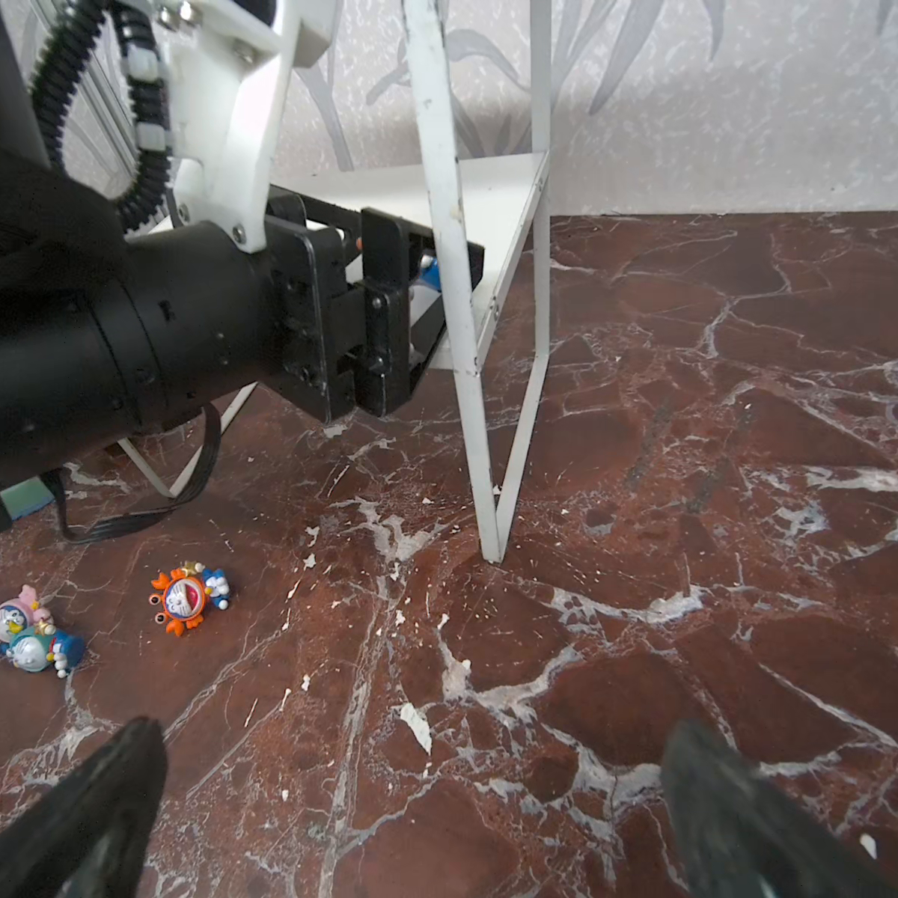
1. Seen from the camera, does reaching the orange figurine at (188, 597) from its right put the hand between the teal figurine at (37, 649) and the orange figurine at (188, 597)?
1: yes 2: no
2
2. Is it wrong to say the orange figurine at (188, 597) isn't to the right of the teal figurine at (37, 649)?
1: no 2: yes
2
